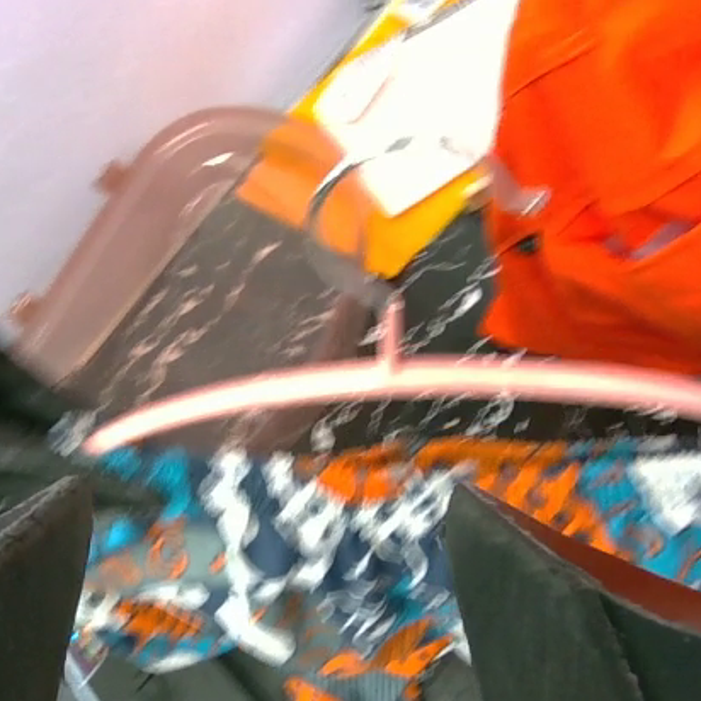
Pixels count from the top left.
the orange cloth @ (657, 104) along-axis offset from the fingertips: 0.149 m
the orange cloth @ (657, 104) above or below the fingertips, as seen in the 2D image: Above
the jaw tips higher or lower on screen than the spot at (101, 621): Higher
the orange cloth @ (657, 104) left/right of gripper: Right
